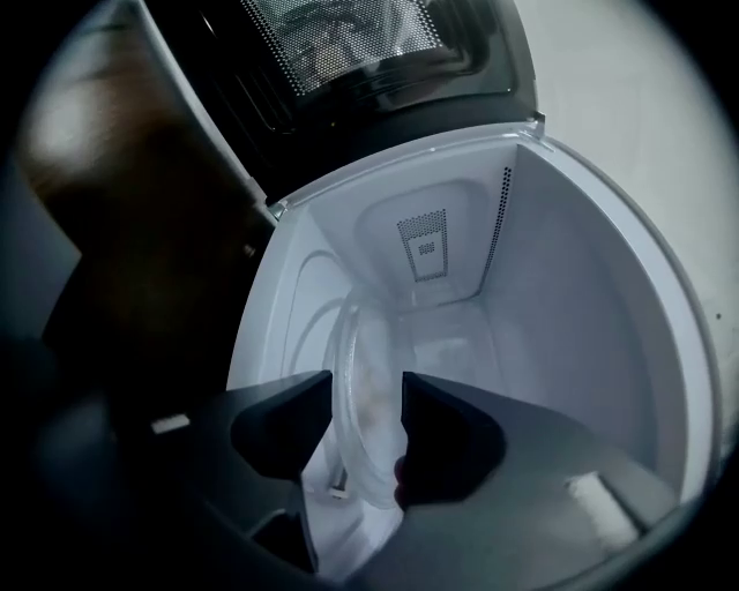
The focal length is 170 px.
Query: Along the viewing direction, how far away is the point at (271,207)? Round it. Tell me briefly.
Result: Estimated at 0.14 meters.
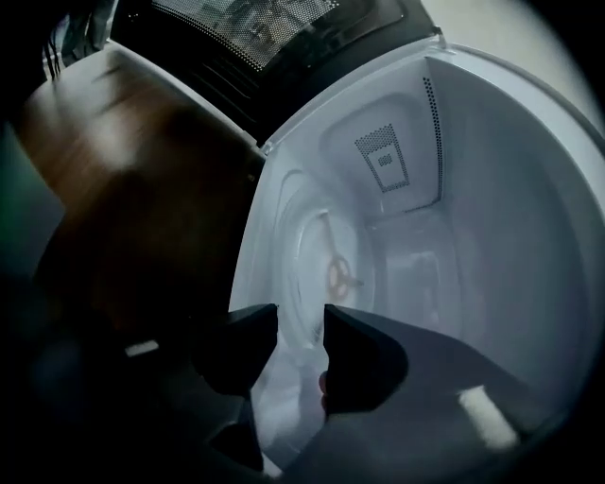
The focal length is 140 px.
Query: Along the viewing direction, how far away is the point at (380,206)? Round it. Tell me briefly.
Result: Estimated at 0.28 meters.
